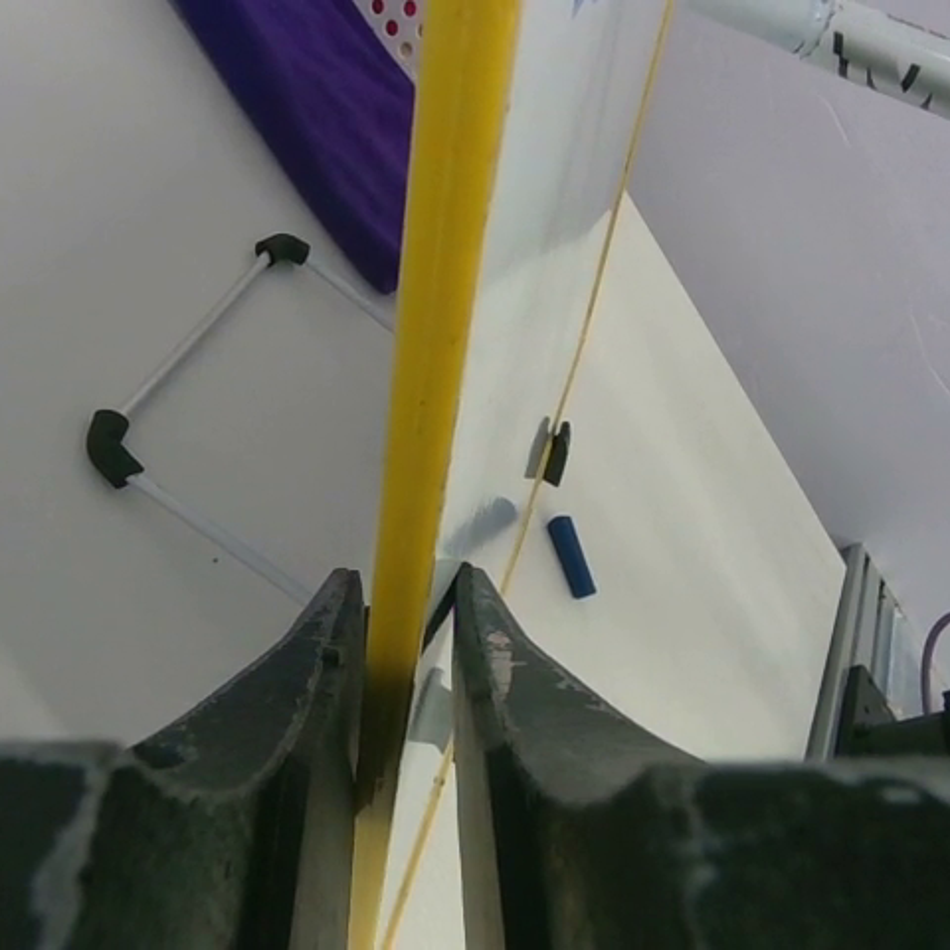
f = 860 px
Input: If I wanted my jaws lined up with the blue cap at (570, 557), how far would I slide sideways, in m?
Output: Right: 0.080 meters
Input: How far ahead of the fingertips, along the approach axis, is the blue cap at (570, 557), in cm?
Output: Approx. 16.1 centimeters
